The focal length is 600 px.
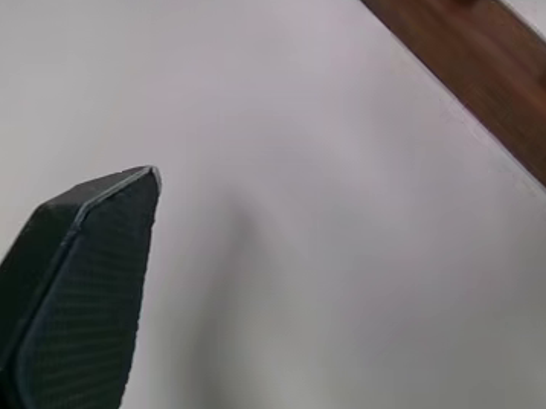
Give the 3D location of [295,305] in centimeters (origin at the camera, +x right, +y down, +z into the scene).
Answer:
(0.5, 2.4, 14.5)

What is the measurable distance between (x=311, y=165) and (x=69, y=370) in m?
0.10

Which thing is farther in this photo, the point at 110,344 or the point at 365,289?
the point at 365,289

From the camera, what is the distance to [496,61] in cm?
16.5

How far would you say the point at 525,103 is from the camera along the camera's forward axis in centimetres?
16.0

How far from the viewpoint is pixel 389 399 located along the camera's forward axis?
0.14 m

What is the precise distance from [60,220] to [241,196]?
0.275 feet

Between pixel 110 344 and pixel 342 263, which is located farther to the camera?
pixel 342 263

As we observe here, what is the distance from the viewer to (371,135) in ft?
0.57

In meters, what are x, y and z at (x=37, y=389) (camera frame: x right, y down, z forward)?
(-0.024, 0.019, 0.064)

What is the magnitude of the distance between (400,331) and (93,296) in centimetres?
8.8

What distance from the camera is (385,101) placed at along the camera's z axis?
180mm

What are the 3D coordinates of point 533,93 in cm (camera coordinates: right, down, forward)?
(7.2, -3.1, 16.1)

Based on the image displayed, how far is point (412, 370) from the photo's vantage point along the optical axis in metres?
0.14

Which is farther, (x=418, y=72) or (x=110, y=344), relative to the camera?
(x=418, y=72)

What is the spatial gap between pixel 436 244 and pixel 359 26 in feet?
0.26

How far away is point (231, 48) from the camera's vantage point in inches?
7.19

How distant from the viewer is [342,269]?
0.496ft

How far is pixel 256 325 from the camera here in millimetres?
142

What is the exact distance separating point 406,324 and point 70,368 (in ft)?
0.30
